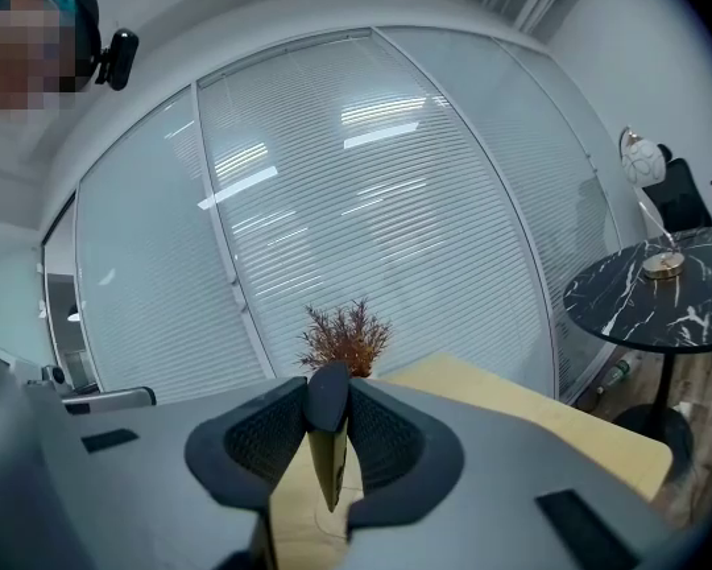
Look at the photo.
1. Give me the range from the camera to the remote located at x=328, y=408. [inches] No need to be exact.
about 4in
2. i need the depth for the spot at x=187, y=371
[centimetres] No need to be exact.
about 56cm
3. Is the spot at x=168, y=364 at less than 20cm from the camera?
no
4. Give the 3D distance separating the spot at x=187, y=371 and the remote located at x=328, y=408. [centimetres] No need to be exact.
about 82cm
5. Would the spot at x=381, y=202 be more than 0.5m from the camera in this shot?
yes
